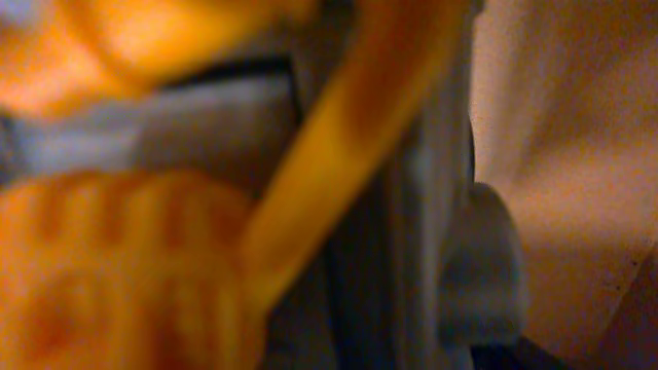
Input: Which is the more faraway one, the point at (623,257) or the point at (562,75)?
Output: point at (623,257)
Input: What's the camera depth reading for the point at (484,17), in cm? Digits only.
Output: 9
Input: How much distance separates the camera from the point at (556,269), in cm? Digits only.
Output: 14
